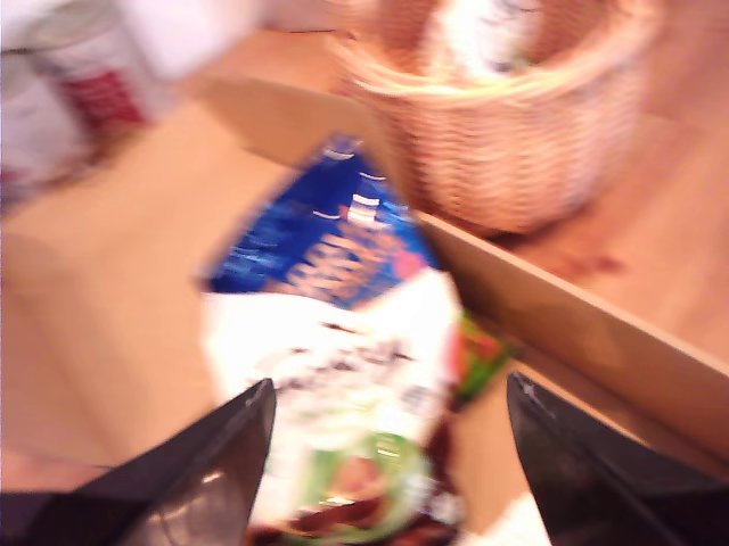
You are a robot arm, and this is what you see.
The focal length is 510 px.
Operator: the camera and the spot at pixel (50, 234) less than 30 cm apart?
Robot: No.
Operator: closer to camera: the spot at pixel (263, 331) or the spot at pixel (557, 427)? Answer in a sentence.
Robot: The spot at pixel (557, 427) is closer.
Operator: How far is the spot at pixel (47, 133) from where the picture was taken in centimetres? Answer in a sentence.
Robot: The camera is 42.8 cm from the spot at pixel (47, 133).
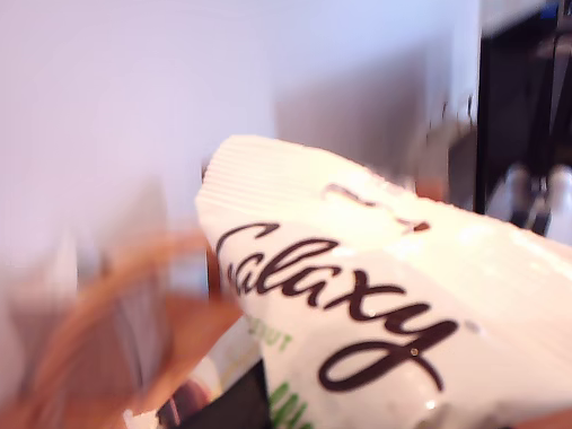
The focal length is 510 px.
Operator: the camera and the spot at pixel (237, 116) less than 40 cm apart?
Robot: No.
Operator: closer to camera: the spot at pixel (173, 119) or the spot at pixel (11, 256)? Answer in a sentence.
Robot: The spot at pixel (11, 256) is closer.
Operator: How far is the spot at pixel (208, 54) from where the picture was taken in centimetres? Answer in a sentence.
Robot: The camera is 71.9 cm from the spot at pixel (208, 54).
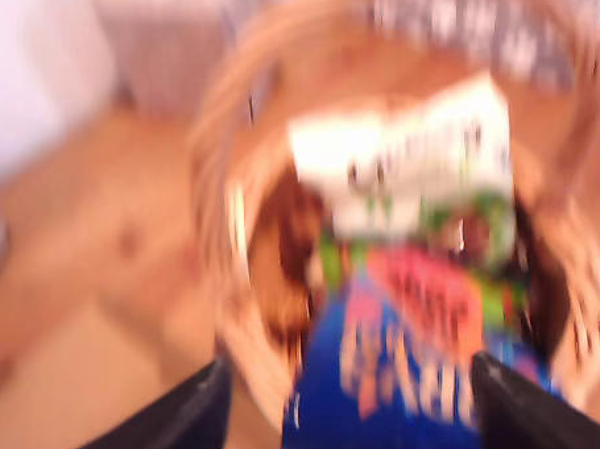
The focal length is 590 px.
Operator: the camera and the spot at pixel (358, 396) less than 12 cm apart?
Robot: No.
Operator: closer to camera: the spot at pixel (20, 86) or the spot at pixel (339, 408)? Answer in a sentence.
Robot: The spot at pixel (339, 408) is closer.
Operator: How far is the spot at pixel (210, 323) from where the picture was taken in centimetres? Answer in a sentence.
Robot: The camera is 41.7 cm from the spot at pixel (210, 323).
